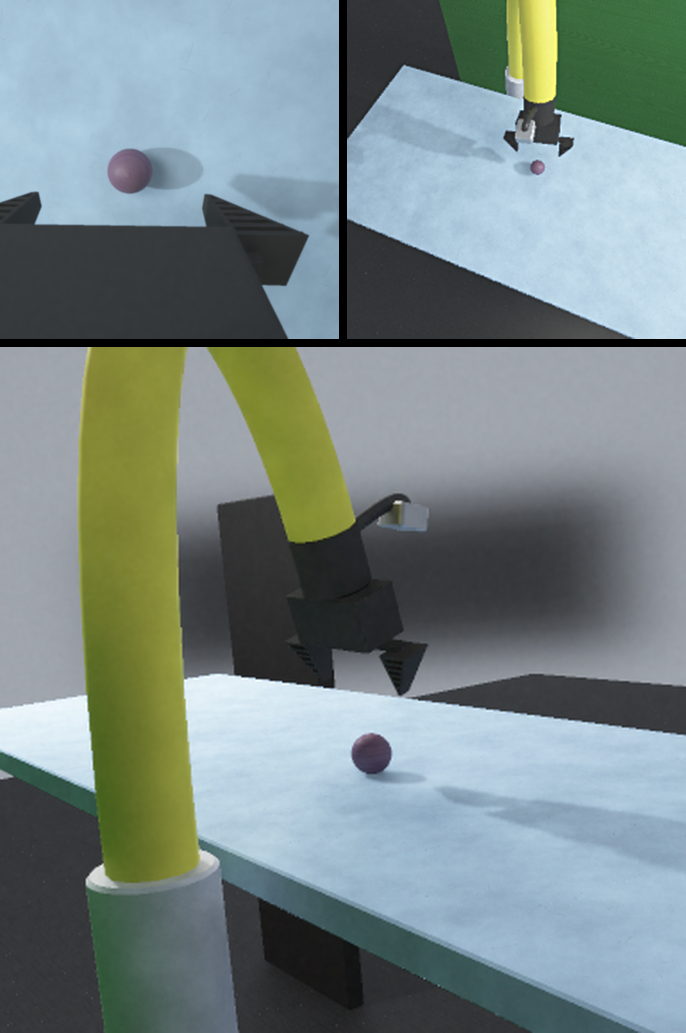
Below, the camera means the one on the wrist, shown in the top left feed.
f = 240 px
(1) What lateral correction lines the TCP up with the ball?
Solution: 0.003 meters to the right
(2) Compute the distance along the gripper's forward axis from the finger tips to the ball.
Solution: around 0.049 meters
